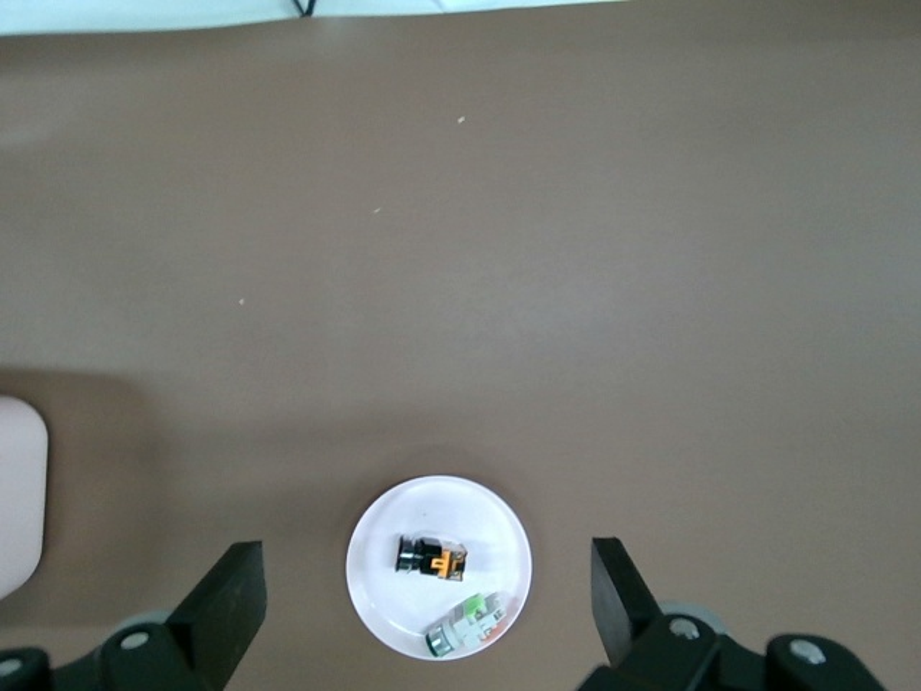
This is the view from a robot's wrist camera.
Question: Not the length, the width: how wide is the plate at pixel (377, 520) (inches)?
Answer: 7.3 inches.

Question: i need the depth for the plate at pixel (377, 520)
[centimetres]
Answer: 56.3 centimetres.

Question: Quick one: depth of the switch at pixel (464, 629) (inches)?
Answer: 21.1 inches.

